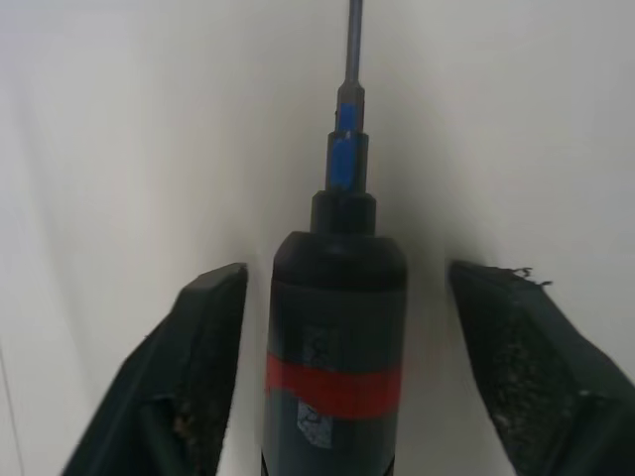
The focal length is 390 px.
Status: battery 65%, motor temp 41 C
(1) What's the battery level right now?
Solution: The battery is at 65%.
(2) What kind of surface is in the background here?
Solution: It's a plain, pale grey or off-white surface.
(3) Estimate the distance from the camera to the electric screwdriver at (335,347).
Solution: Approx. 3.1 inches
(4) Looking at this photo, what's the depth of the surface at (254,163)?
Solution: Approx. 4.3 inches
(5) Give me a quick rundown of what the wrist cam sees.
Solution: A dark, screwdriver-like tool with a red band on its body and blue patches on its stepped, narrowing shaft points toward the top of the view. Two dark, blurry gripper fingers sit on either side of it. The background is plain and pale grey.
